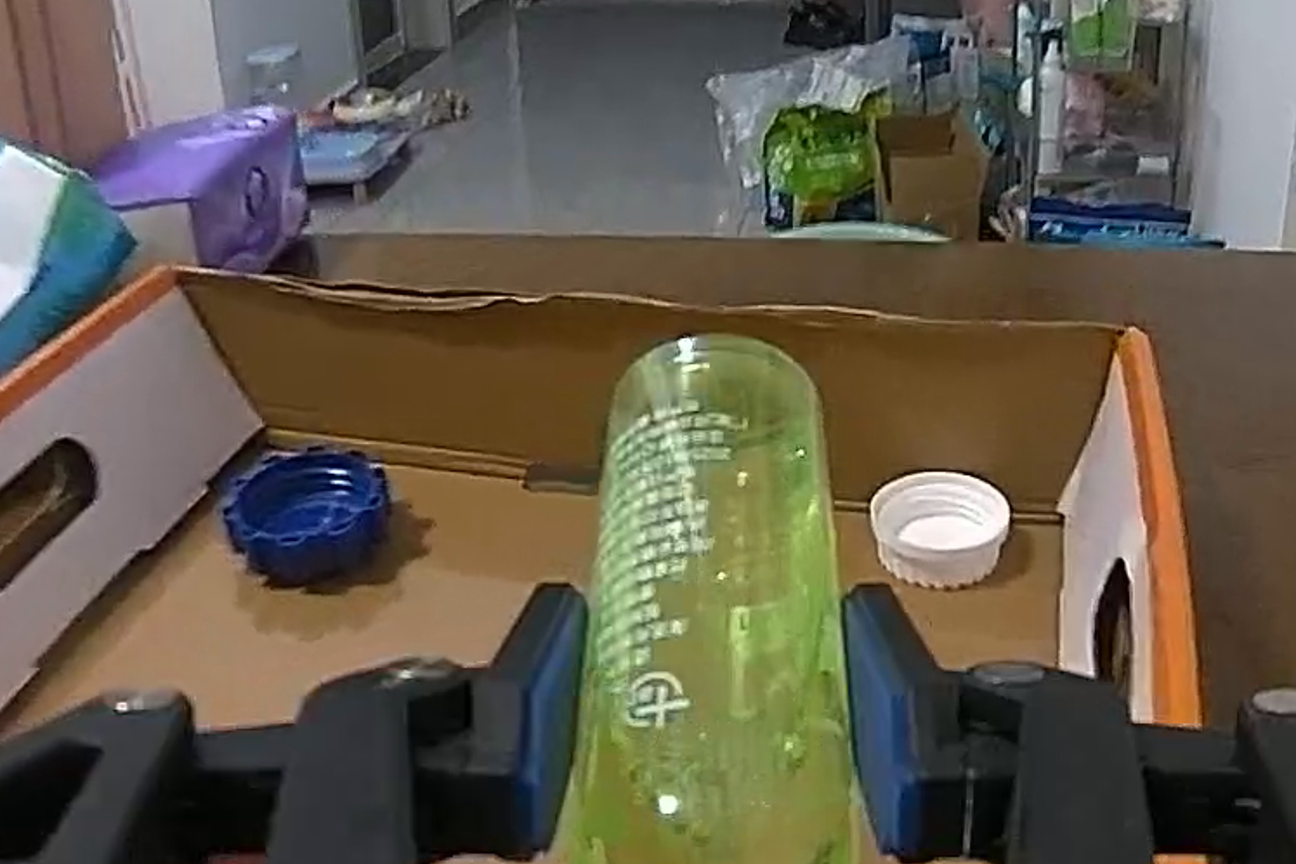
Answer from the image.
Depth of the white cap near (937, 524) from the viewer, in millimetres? 376 mm.
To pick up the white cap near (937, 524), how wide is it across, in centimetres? 4.2 cm.
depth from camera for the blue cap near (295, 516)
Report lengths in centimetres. 38.9 cm.
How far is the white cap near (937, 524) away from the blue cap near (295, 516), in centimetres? 19.8 cm.
